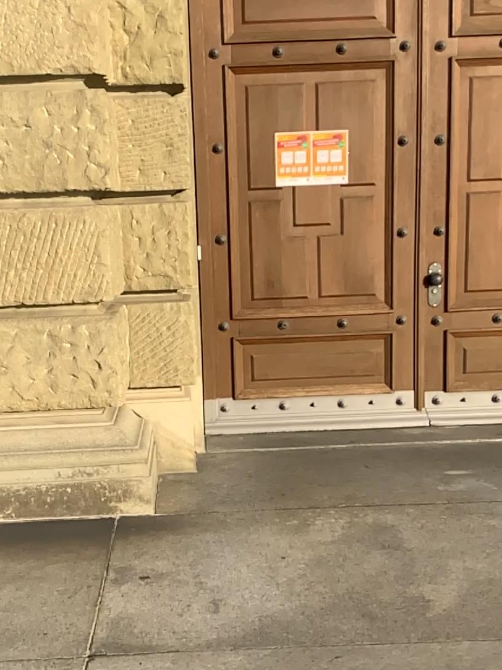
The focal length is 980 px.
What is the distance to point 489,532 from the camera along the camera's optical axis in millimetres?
4110

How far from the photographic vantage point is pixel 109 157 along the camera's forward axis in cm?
456

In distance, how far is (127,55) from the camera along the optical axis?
483 centimetres

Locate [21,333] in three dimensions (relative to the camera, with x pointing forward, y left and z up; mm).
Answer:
(4521, 1067, 6)

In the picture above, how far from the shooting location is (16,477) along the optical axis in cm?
427

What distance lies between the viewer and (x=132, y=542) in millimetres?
4181

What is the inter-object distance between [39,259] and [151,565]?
1.51 metres

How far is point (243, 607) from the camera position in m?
3.50

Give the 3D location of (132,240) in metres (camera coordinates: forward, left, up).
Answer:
(4.80, 0.58, 0.46)

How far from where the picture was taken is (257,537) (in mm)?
4196

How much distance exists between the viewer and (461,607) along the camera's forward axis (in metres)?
3.43

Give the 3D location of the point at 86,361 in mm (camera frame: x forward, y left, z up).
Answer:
(4554, 769, -124)

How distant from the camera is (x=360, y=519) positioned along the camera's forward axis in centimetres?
438
